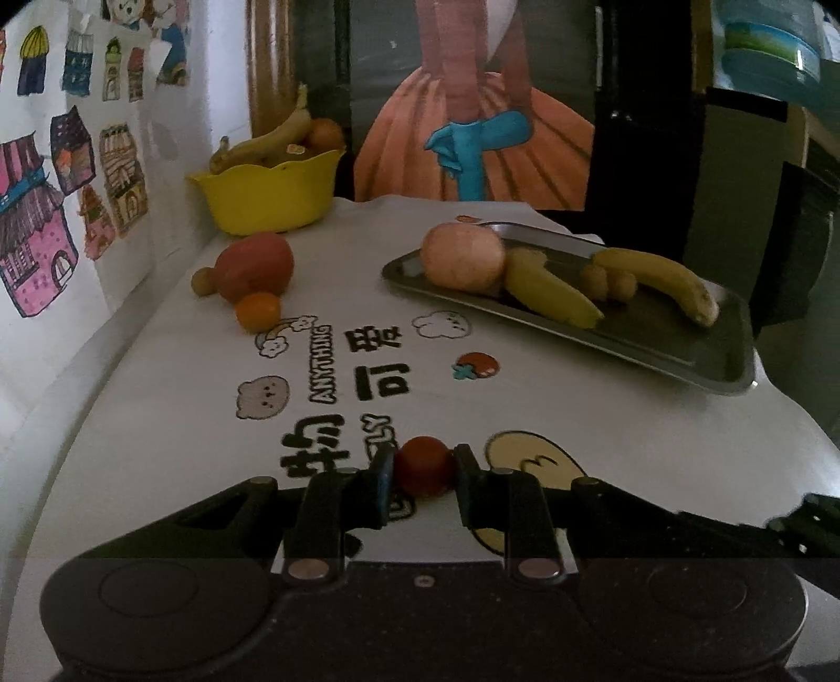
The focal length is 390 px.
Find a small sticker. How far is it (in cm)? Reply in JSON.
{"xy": [444, 323], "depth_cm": 28.0}
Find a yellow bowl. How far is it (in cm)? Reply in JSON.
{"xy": [249, 200], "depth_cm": 39.9}
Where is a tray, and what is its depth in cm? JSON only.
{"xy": [649, 332], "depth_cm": 25.8}
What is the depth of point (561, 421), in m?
0.195
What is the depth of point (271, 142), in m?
0.410
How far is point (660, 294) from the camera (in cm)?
31.0
